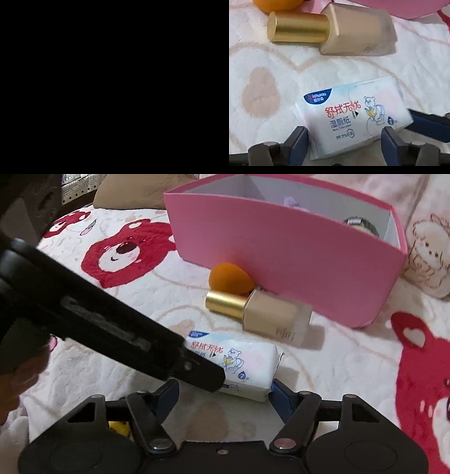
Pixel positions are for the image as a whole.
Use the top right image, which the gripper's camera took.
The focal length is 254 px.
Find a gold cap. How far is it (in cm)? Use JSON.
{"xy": [299, 27], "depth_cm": 18.4}
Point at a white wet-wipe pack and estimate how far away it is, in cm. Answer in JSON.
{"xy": [352, 121], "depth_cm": 16.4}
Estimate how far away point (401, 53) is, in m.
0.251
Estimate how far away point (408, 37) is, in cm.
26.5
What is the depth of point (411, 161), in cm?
10.2
